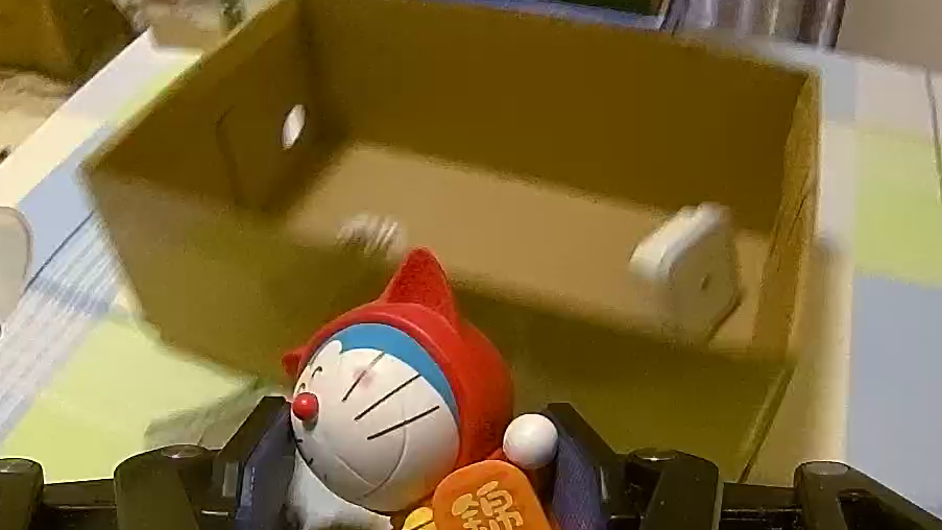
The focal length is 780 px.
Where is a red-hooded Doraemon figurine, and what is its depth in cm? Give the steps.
Location: (404, 393)
Edge pixels: (349, 500), (510, 386)
Apparent span = sqrt((510 - 349)^2 + (500 - 386)^2) = 197 px
Physical span ≈ 3.2 cm
Distance from the camera = focal length * physical span / apparent span = 780 * 3.2 / 197 = 12.7 cm
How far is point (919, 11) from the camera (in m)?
0.782
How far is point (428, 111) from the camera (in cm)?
53.9
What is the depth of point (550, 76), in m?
0.478
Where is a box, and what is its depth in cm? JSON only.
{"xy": [525, 148], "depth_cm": 52.4}
